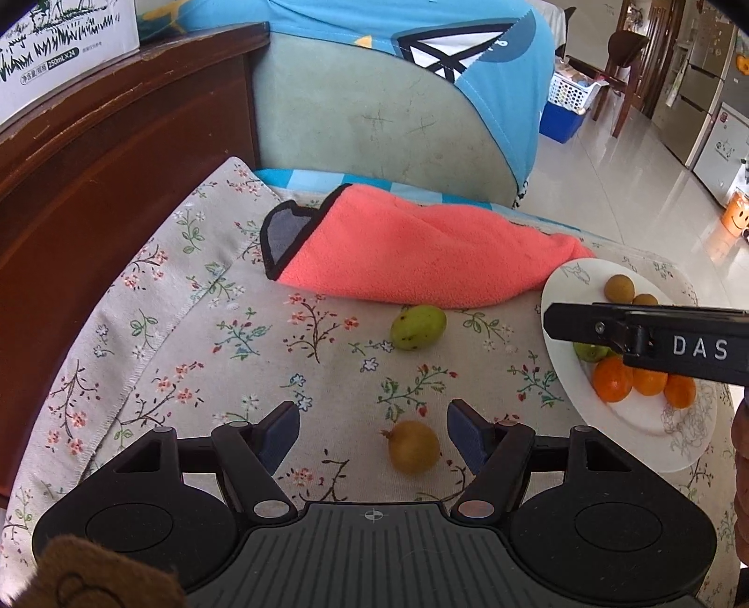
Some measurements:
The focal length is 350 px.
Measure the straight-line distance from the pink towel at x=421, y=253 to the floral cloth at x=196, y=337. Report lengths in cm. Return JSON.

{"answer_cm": 17.3}

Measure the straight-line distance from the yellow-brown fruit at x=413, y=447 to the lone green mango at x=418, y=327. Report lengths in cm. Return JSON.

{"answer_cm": 7.7}

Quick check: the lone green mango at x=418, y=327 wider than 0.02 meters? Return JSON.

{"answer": true}

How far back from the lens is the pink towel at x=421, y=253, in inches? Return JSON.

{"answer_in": 9.9}

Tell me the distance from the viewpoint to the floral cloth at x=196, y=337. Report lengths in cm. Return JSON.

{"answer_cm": 22.4}

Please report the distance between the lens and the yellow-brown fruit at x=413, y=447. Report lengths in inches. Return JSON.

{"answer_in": 6.6}

